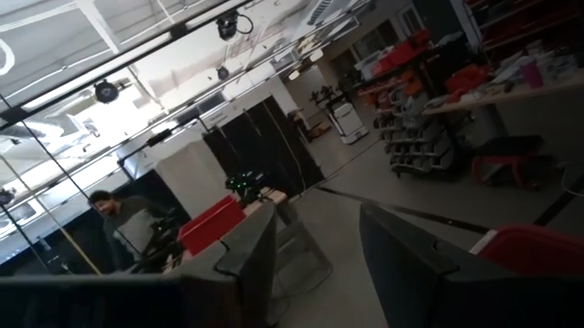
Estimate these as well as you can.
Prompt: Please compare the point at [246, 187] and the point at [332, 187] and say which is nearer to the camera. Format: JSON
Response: {"value": "point at [246, 187]"}

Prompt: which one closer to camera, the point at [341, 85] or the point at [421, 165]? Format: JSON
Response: {"value": "point at [421, 165]"}

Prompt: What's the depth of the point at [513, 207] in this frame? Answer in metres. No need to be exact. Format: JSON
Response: {"value_m": 2.1}

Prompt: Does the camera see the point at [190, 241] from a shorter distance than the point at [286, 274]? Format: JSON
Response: {"value": true}

